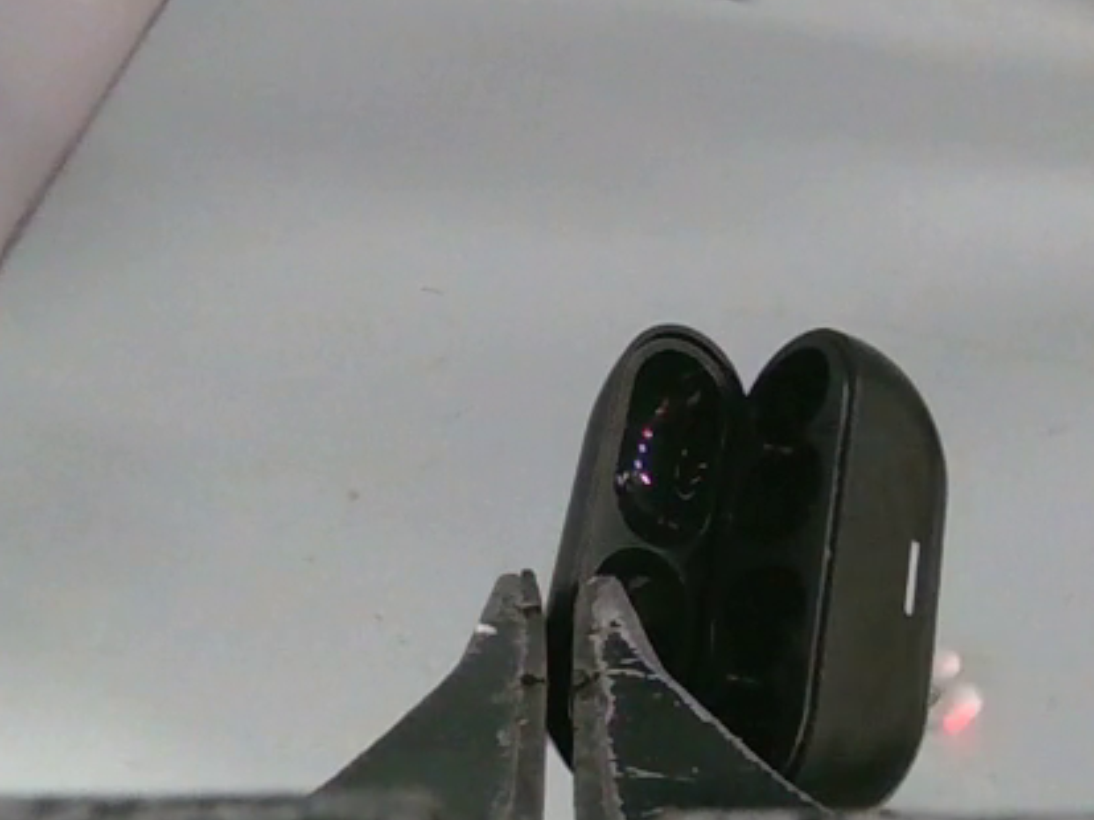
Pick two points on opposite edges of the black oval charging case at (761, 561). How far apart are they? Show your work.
True size: about 4.9 cm
Edge pixels: (560, 543), (939, 578)
Size in the image = sqrt((939 - 560)^2 + (578 - 543)^2) = 381 px
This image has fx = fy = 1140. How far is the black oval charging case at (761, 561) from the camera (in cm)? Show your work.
Depth = focal length * true size / size in the image = 1140 * 4.9 / 381 = 14.7 cm
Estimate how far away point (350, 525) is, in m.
0.498
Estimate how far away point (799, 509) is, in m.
0.143
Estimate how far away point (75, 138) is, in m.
0.622
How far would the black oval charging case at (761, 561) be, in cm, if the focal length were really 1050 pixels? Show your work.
Depth = focal length * true size / size in the image = 1050 * 4.9 / 381 = 13.5 cm
